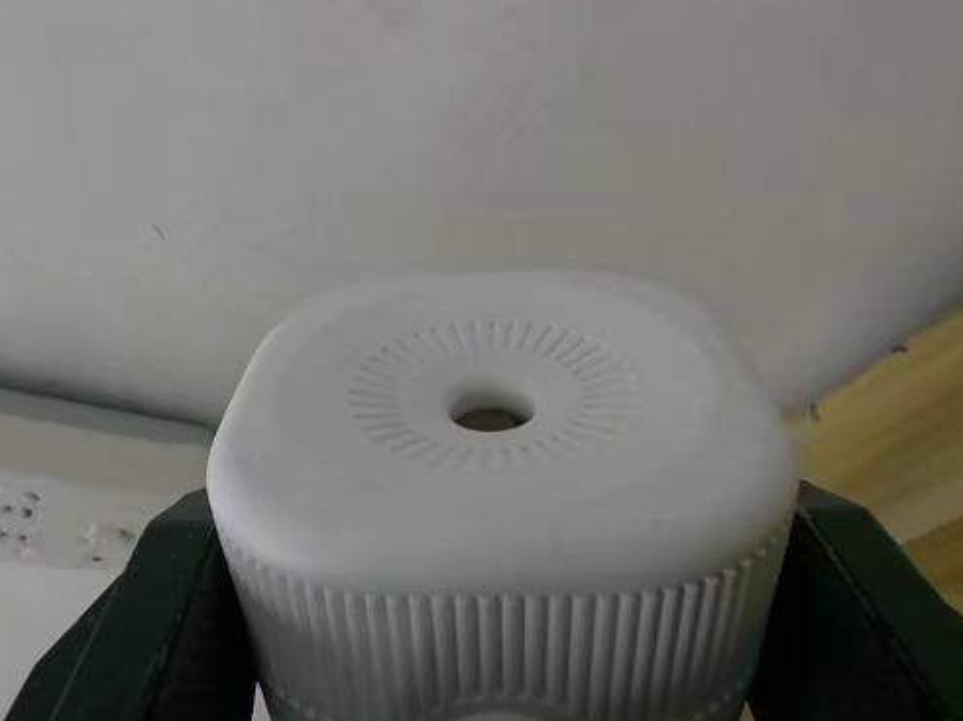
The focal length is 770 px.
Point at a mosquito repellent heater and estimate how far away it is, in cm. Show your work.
Location: (504, 492)
Endpoints: (228, 558), (781, 558)
Span in the image = 781 - 228 = 553 px
True span ≈ 4.9 cm
Distance from the camera = focal length * true span / span in the image = 770 * 4.9 / 553 = 6.8 cm
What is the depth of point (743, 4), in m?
0.170
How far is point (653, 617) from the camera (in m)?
0.063
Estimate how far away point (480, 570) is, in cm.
6.1
